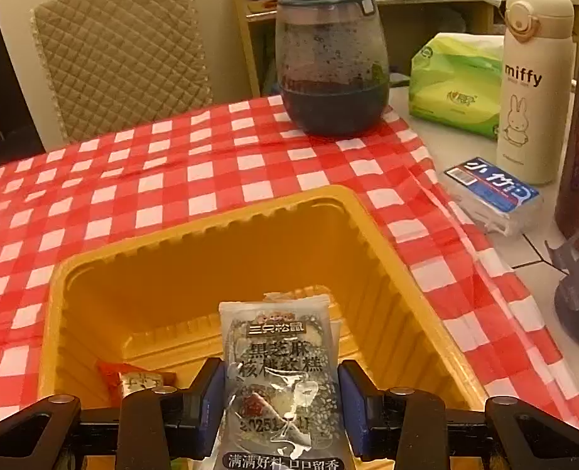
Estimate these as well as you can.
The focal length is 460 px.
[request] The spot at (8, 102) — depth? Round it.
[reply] It's roughly 273 centimetres from the lens.
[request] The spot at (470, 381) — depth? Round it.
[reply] That's 19 centimetres.
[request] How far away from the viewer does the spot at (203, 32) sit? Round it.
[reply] It's about 126 centimetres away.
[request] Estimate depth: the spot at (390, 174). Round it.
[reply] The camera is 44 centimetres from the spot at (390, 174).
